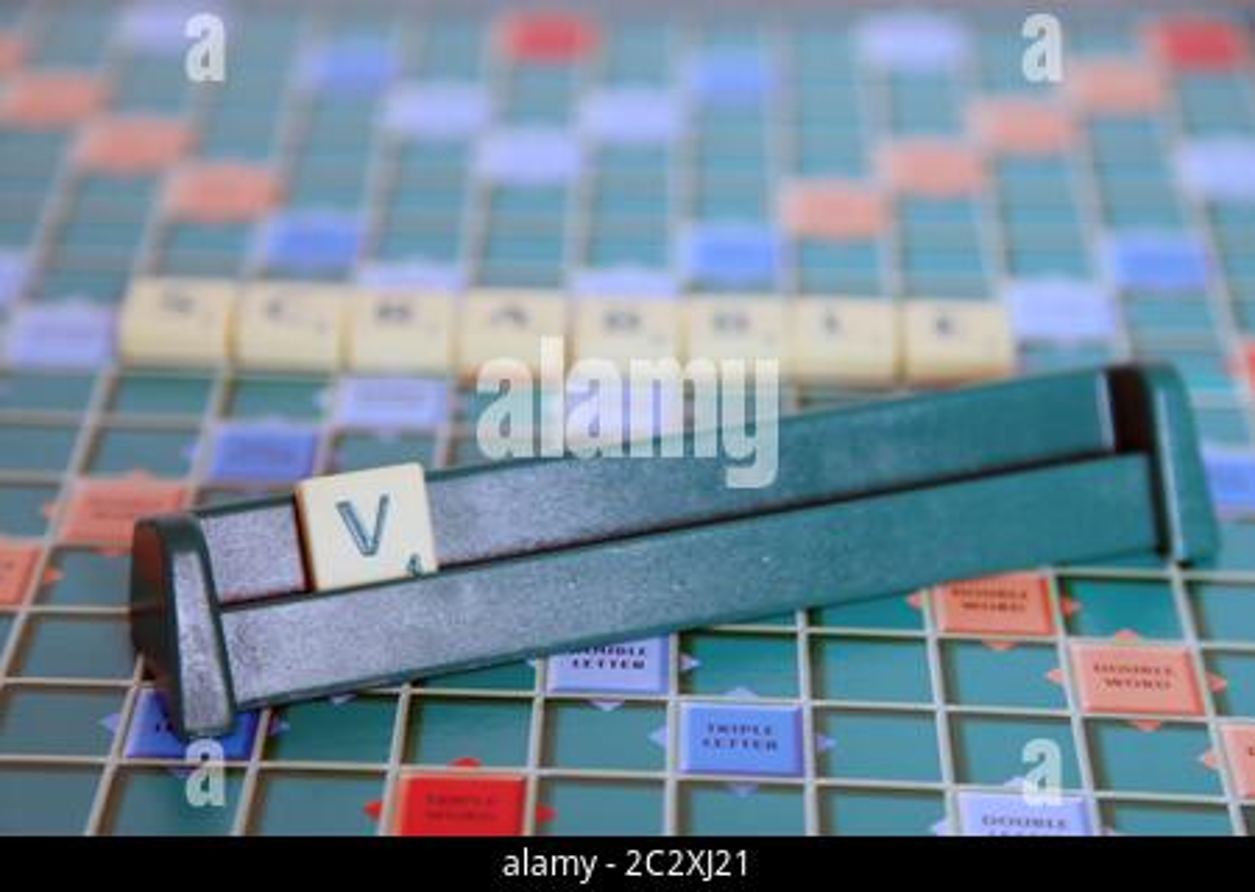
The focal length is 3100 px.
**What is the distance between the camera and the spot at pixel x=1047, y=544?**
Its depth is about 48.5 cm.

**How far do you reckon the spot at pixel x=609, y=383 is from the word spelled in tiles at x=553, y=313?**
approx 2.2 cm

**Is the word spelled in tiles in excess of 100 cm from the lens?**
nope

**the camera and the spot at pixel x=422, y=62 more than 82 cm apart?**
nope

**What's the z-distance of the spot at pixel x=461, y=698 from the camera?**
Depth: 46.2 cm.

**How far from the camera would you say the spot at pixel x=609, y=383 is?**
That's 52.2 cm.

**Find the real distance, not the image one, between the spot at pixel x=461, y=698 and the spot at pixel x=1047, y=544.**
9.6 cm

